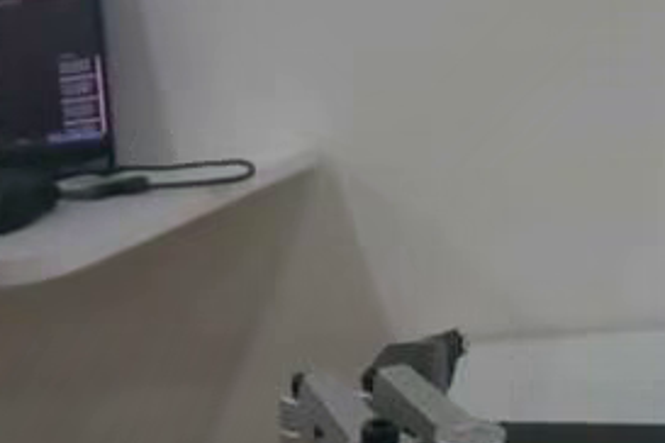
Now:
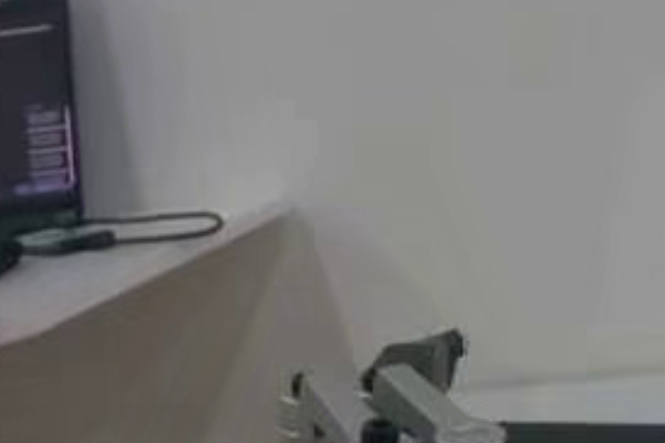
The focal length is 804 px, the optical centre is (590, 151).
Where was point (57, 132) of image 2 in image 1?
[88, 81]
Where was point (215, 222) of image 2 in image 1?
[247, 169]
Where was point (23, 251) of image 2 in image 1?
[60, 195]
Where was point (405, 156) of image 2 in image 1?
[432, 107]
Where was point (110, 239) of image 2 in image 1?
[144, 185]
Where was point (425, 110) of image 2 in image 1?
[451, 61]
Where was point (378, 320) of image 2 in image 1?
[405, 272]
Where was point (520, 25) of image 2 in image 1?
out of view
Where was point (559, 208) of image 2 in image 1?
[584, 159]
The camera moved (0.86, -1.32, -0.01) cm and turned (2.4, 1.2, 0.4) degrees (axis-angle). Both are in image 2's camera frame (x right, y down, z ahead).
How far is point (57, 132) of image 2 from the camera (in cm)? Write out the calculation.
In image 1: (88, 81)
Lens distortion: too large to triangulate
Estimated depth ≈ 73.9 cm
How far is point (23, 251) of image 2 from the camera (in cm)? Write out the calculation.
In image 1: (60, 195)
Lens distortion: too large to triangulate
Estimated depth ≈ 58.9 cm
